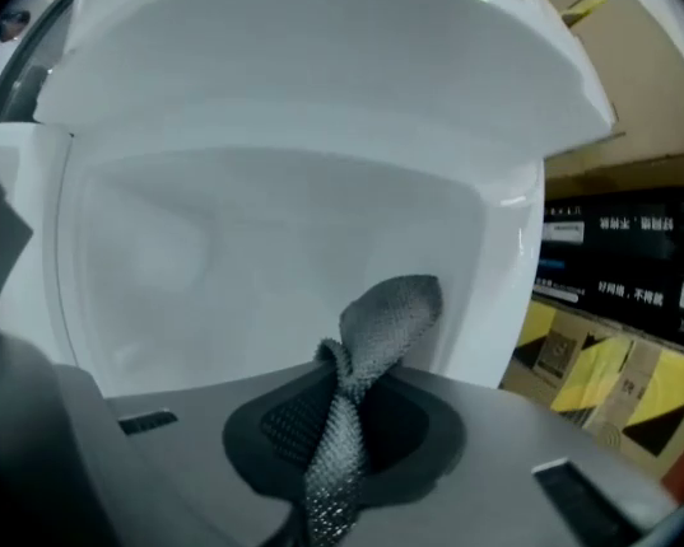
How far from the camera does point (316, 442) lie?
7.7cm

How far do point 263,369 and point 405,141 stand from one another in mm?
342

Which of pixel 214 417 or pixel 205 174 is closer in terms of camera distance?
pixel 214 417

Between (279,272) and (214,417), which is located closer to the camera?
(214,417)

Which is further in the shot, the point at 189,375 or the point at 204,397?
the point at 189,375

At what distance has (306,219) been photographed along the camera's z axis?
0.218 meters

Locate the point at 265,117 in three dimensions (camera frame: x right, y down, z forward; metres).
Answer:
(-0.094, -0.186, 0.184)

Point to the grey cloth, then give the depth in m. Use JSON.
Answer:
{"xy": [367, 363], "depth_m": 0.087}

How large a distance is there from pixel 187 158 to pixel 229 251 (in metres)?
0.132

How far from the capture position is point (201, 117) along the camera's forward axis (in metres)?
0.172

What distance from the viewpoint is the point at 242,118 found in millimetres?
180

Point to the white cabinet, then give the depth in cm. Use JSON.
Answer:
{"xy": [271, 248], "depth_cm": 22.3}

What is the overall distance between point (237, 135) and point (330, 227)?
16.2 centimetres

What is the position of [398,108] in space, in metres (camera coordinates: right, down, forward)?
(0.065, -0.194, 0.177)

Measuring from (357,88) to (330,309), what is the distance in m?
0.270

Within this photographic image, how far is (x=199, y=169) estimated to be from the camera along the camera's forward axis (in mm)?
186

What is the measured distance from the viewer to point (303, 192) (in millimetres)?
209

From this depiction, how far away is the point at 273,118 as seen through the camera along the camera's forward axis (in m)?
0.185

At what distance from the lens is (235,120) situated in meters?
0.179
